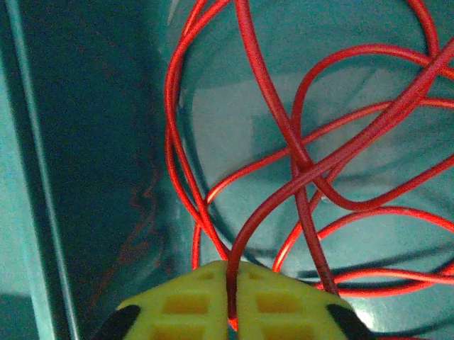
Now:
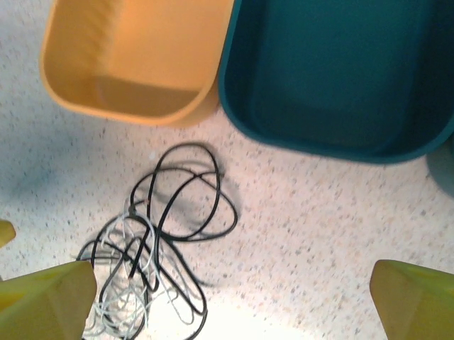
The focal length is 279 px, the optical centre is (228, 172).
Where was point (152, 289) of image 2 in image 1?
out of view
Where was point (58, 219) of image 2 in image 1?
out of view
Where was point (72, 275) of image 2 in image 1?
on the gripper
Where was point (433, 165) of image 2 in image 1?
out of view
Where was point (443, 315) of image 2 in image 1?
on the gripper
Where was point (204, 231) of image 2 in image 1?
out of view
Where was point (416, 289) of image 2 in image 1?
on the gripper
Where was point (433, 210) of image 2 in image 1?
out of view
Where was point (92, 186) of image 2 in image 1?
out of view
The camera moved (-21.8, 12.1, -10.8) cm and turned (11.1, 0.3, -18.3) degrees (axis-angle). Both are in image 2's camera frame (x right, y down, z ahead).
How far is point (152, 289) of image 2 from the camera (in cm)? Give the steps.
In image 1: out of view, so can't triangulate
Depth by eye ~ 27.1 cm
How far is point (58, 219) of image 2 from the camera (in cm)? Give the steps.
In image 1: out of view, so can't triangulate
Depth by eye ~ 29.8 cm
